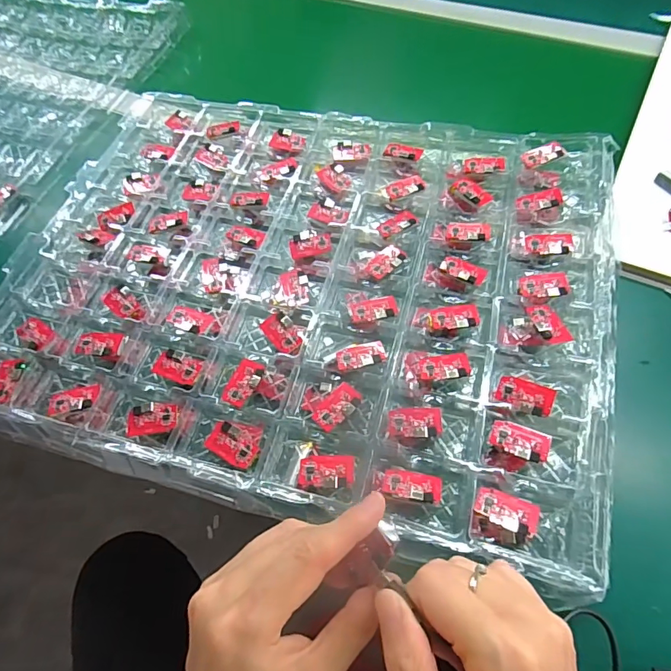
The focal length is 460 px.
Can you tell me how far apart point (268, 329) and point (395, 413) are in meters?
0.118

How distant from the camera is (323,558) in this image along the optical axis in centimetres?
18.3

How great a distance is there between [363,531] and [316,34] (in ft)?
5.017

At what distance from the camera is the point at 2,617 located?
94.9 cm

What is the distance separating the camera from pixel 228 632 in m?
0.169

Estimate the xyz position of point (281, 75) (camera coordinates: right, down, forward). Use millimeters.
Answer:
(-168, -806, 1420)

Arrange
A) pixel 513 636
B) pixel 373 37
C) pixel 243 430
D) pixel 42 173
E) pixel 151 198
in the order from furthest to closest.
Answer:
1. pixel 373 37
2. pixel 42 173
3. pixel 151 198
4. pixel 243 430
5. pixel 513 636

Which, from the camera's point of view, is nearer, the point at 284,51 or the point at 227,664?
the point at 227,664

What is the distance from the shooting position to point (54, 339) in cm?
37.0

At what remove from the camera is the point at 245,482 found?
0.954 ft

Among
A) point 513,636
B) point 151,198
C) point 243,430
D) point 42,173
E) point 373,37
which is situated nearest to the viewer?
point 513,636

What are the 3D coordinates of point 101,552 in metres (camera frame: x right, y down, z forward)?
(-0.268, 0.248, 0.524)

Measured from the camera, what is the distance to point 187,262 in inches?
15.94

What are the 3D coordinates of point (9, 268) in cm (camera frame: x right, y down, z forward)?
(-27.6, -5.7, 38.8)

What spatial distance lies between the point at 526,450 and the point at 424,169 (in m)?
0.288

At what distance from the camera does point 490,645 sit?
6.33 inches

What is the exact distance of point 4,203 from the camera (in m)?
0.475

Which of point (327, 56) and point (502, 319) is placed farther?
point (327, 56)

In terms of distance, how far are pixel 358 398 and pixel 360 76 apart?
1403mm

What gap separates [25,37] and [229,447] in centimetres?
68.3

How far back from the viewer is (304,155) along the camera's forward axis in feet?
1.510

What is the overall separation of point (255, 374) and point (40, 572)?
96.8 cm

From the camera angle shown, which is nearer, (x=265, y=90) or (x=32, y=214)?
(x=32, y=214)
